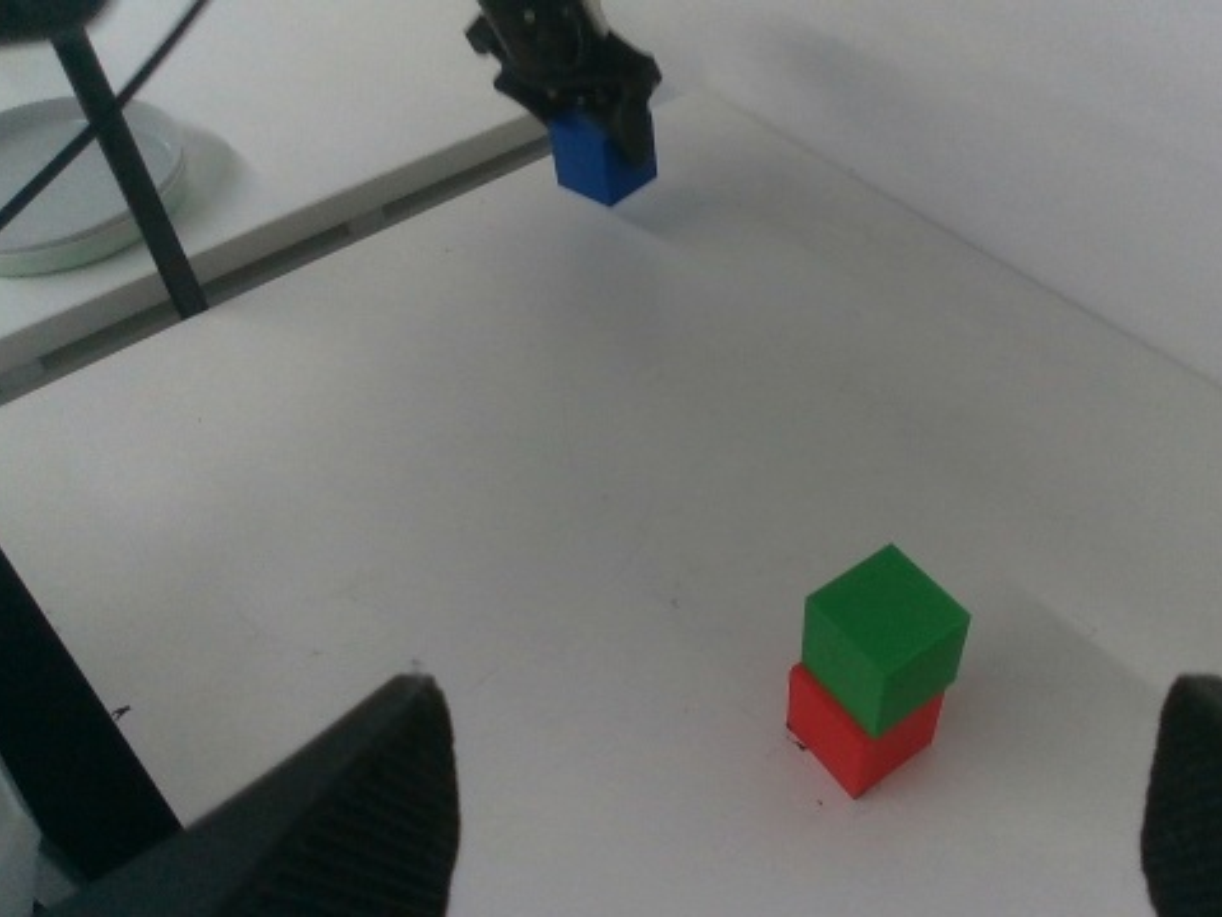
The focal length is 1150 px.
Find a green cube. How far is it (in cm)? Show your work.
Pixel: (884, 622)
Endpoints: (833, 581), (936, 694)
Apparent size = √((936 - 833)² + (694 - 581)²) = 153 px
Actual size ≈ 6.7 cm
Distance from the camera = focal length · actual size / apparent size = 1150 · 6.7 / 153 = 50.4 cm
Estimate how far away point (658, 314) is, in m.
0.74
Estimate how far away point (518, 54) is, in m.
0.71
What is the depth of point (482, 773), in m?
0.54
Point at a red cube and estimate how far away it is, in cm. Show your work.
Pixel: (856, 755)
Endpoints: (788, 723), (920, 750)
Apparent size = √((920 - 788)² + (750 - 723)²) = 135 px
Actual size ≈ 6.3 cm
Distance from the camera = focal length · actual size / apparent size = 1150 · 6.3 / 135 = 53.7 cm
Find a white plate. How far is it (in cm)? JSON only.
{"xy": [70, 230], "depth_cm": 77.6}
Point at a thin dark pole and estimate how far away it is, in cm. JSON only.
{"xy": [75, 54], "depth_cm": 61.3}
